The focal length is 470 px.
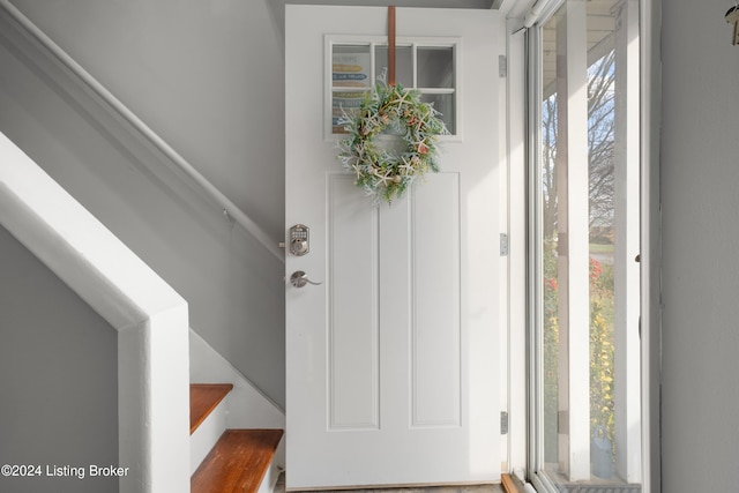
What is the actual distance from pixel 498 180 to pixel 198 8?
1573 mm

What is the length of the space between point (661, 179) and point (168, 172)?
1.98 metres

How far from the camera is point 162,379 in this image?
0.86 m

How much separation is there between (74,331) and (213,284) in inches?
52.3

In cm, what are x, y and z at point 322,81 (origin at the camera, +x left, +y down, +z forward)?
(19, -67, 191)

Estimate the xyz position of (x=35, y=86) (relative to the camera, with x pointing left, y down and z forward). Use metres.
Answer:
(1.58, -0.76, 2.20)

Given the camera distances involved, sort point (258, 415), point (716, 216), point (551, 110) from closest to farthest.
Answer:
point (716, 216), point (551, 110), point (258, 415)

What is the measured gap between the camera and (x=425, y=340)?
6.31 feet

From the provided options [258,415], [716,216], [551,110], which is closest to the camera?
[716,216]

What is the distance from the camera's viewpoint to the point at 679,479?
3.06 ft

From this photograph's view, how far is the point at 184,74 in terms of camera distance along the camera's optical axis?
85.2 inches

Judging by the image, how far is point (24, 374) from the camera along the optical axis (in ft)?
2.84

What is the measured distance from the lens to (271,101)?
2154 millimetres

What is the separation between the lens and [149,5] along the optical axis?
84.8 inches

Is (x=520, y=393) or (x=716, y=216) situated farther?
(x=520, y=393)

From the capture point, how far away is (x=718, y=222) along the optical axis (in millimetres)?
832

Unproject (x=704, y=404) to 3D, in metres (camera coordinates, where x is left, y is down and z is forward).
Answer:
(-0.62, 0.29, 0.87)

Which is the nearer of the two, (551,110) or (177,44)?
(551,110)

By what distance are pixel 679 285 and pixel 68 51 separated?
2575mm

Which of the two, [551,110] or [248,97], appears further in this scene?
[248,97]

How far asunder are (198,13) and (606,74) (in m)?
1.79

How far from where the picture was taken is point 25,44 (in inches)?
86.5

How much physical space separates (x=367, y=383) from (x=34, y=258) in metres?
1.33
